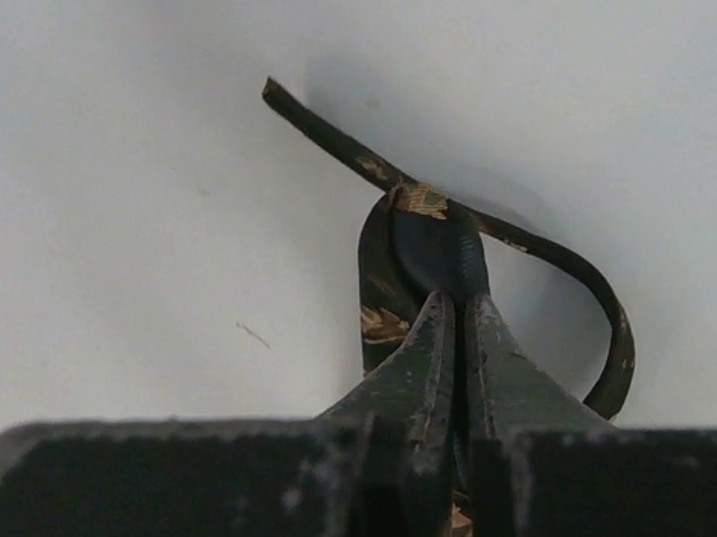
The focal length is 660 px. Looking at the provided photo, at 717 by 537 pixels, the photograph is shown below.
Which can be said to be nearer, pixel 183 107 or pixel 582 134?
pixel 582 134

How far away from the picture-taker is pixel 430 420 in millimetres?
81

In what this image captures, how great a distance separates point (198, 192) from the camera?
0.378m

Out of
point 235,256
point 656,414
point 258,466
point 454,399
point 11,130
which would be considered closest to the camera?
point 258,466

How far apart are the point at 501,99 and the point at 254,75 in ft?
0.457

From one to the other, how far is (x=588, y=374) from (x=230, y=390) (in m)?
0.199

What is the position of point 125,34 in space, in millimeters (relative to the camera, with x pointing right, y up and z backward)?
(-134, 138, -400)

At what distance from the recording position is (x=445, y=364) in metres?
0.103

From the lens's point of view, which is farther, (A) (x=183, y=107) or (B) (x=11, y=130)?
(B) (x=11, y=130)

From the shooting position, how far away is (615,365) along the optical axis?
24.6 centimetres

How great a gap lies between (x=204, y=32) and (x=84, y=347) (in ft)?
0.691

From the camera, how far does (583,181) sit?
25.9cm

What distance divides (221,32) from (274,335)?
0.164 m

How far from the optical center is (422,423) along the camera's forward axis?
0.264 ft

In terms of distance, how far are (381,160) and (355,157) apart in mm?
14

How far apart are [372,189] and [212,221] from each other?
10.4 centimetres

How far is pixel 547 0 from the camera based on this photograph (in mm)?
260

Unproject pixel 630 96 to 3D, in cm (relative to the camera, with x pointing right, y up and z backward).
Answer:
(10.8, 6.9, -24.5)

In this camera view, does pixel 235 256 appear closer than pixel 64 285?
Yes

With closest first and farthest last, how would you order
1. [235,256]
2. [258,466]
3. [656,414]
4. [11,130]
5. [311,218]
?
1. [258,466]
2. [656,414]
3. [311,218]
4. [235,256]
5. [11,130]

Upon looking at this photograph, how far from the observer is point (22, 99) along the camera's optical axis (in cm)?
45.9

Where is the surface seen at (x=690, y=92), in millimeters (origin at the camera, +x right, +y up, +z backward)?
(127, 68, -232)

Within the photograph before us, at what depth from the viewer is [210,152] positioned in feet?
1.216
